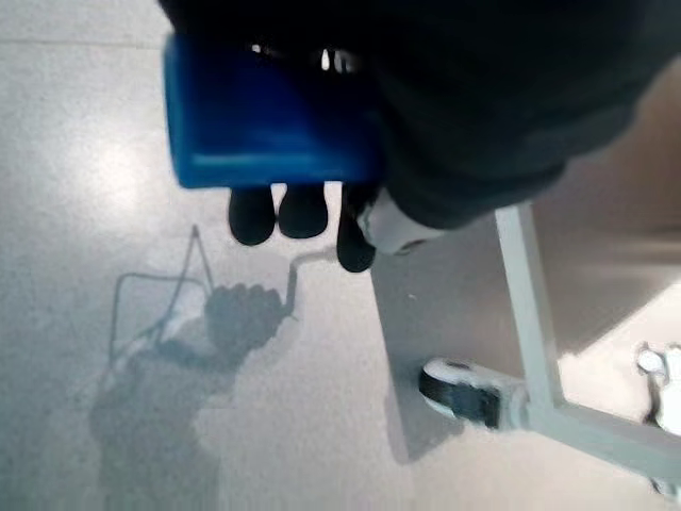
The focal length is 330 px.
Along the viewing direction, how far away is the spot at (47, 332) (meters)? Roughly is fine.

0.35 m

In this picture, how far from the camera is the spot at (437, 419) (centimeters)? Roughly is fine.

55 cm

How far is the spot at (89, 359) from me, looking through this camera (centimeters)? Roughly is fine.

36 cm

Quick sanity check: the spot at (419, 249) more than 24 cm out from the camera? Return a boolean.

true

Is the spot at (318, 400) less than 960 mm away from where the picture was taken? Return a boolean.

true

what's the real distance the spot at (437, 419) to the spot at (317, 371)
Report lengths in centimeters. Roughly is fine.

24 cm

